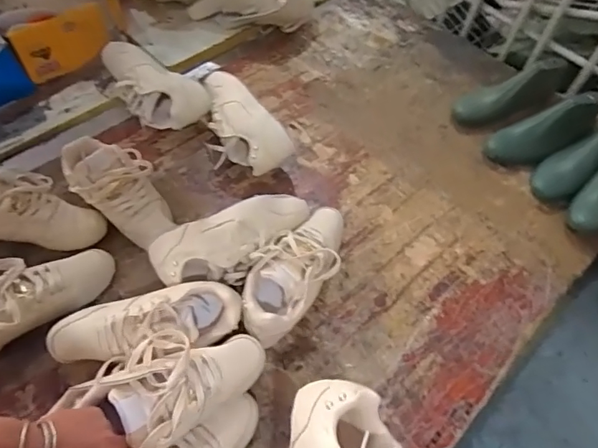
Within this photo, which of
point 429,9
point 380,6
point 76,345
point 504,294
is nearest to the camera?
point 76,345

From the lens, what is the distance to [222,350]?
0.598m

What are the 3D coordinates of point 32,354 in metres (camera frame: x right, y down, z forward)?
(-0.384, 0.188, 0.677)

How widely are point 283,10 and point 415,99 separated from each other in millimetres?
353

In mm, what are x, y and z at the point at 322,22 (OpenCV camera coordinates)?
(58, -504, 1172)

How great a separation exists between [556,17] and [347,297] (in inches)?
31.94

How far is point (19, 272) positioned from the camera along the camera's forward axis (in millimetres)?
683

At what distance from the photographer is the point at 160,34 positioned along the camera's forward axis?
1.080 meters

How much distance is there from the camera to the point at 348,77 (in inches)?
42.16

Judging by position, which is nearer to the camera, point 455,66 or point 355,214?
point 355,214

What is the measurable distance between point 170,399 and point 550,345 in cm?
62.5

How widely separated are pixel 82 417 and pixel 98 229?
36.3 centimetres

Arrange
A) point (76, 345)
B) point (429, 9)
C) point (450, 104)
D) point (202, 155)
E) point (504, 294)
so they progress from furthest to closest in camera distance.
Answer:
point (429, 9), point (450, 104), point (202, 155), point (504, 294), point (76, 345)

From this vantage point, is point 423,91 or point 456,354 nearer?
point 456,354

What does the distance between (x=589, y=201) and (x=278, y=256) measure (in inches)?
22.64

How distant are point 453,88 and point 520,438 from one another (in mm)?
711

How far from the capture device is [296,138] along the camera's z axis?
95.6cm

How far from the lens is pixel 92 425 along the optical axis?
0.478 meters

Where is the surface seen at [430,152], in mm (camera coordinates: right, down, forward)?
(268, -146, 960)

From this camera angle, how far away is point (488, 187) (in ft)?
2.980

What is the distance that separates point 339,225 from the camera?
2.722 ft

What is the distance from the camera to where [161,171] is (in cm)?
88.3

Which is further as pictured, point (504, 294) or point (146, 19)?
point (146, 19)
